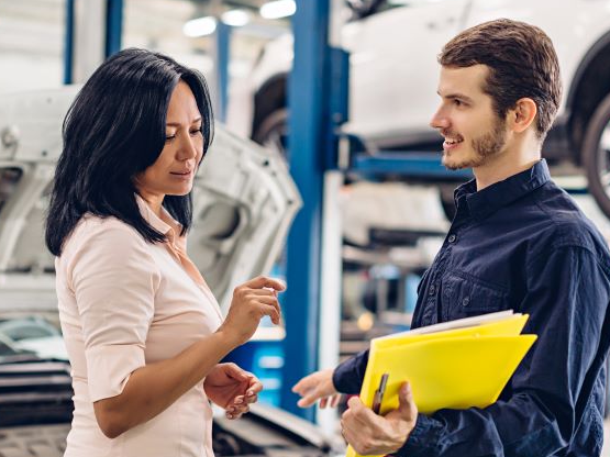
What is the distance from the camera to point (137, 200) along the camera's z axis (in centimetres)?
153

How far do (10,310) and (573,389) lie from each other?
210 centimetres

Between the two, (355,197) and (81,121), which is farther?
(355,197)

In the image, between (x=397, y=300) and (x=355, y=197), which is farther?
(x=397, y=300)

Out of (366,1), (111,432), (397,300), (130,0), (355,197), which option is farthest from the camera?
(130,0)

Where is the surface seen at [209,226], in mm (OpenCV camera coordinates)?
(-312, -5, 3115)

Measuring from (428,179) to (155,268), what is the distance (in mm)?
3998

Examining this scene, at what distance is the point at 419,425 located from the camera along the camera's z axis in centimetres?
125

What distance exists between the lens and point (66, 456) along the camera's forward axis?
1.47 meters

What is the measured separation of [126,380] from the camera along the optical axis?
1.36 metres

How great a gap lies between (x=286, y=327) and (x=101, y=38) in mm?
1616

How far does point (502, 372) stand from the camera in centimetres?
130

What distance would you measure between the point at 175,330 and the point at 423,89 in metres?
3.38

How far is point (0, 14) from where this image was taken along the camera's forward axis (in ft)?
49.7

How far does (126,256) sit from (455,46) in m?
0.60

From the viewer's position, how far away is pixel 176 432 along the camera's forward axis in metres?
1.45

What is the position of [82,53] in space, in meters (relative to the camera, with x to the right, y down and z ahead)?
(-0.95, -0.75, 4.11)

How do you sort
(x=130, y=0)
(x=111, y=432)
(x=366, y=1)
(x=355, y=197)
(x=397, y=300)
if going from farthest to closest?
(x=130, y=0)
(x=397, y=300)
(x=355, y=197)
(x=366, y=1)
(x=111, y=432)

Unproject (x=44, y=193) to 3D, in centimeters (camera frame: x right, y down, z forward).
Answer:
(-77, -10, 284)

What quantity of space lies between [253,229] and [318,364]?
1.79m

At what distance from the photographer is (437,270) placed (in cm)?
156

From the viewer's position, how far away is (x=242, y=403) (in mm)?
1684

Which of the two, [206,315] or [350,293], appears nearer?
[206,315]
